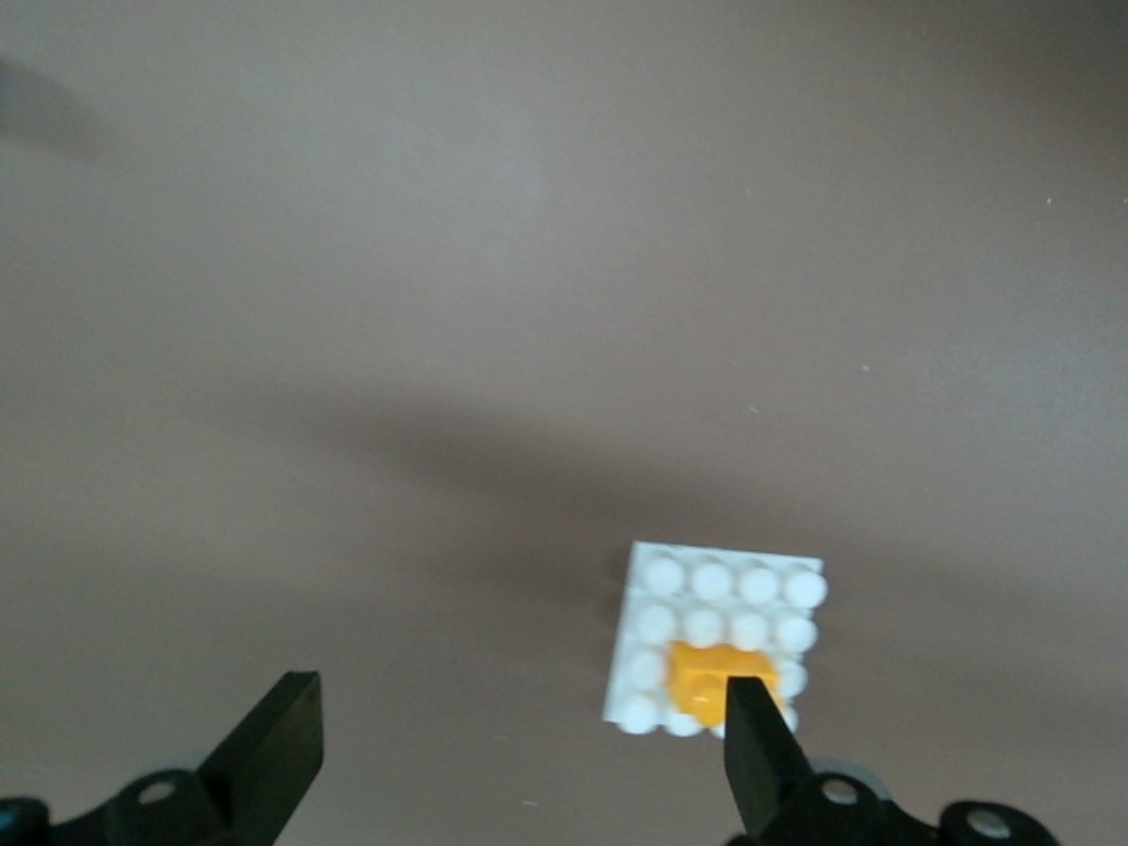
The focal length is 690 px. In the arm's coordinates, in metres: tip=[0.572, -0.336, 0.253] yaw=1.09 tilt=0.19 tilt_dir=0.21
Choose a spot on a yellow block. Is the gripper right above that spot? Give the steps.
Yellow block: pixel (698, 674)
Spot straight below the gripper: (501, 436)
Gap right in the image ~ 0.118 m
Gap up in the image ~ -0.155 m
Image right, in the arm's axes = (cos(yaw), sin(yaw)) = (cos(1.09), sin(1.09)) = (0.462, 0.887)
Image up, in the arm's axes = (-sin(yaw), cos(yaw)) = (-0.887, 0.462)
Move = gap right * image right + gap up * image up = 0.118 * (0.462, 0.887) + (-0.155) * (-0.887, 0.462) = (0.192, 0.033) m
Target = tip + move = (0.572, -0.336) + (0.192, 0.033) = (0.764, -0.303) m
Length of the move = sqrt(0.192**2 + 0.033**2) = 0.195 m
Lined up (within 0.02 m)? 0.195 >= 0.02, so no
